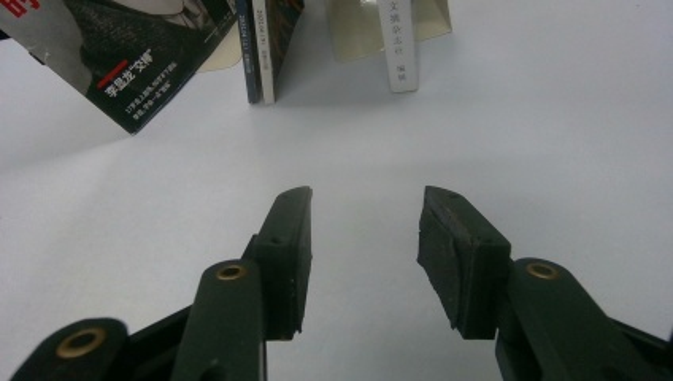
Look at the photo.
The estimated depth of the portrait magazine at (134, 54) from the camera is 10.4in.
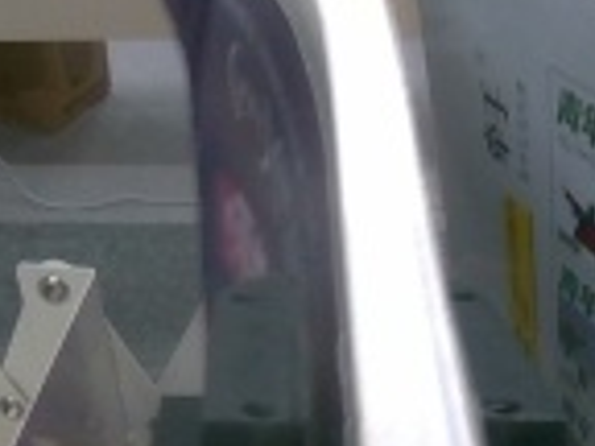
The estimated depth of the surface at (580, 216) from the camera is 5.9in.
